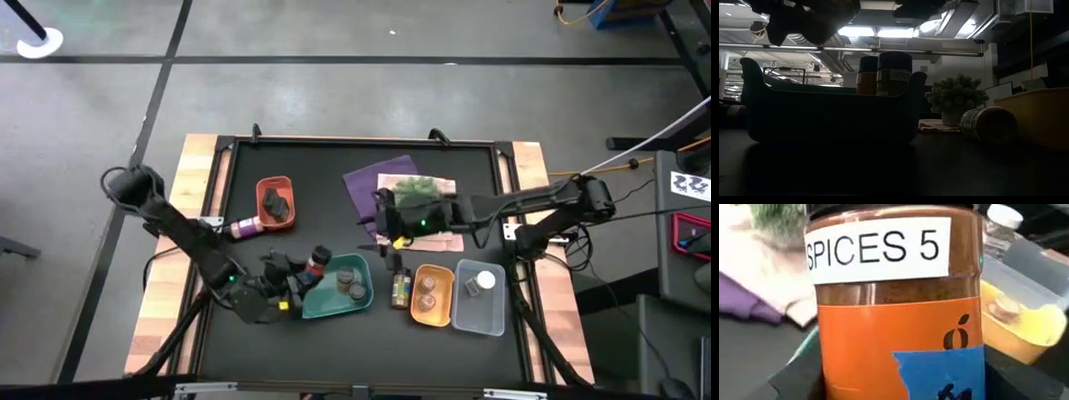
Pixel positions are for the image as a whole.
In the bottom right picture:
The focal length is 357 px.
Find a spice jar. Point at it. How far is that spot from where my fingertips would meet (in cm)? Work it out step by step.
Where the fingertips would meet: at (891, 356), depth ~ 11.0 cm
Spice jar: at (894, 302), depth ~ 7.1 cm
Ahead = object depth - fingertip depth = 7.1 - 11.0 = -3.9 cm
Right of the fingertips ~ -0.3 cm
Down from the fingertips ~ -1.8 cm
Total distance = sqrt(ahead**2 + right**2 + down**2) = sqrt((-3.9)**2 + (-0.3)**2 + (-1.8)**2) = 4.3 cm
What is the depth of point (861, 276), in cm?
7.3
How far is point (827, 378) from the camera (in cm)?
8.2
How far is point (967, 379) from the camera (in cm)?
7.5
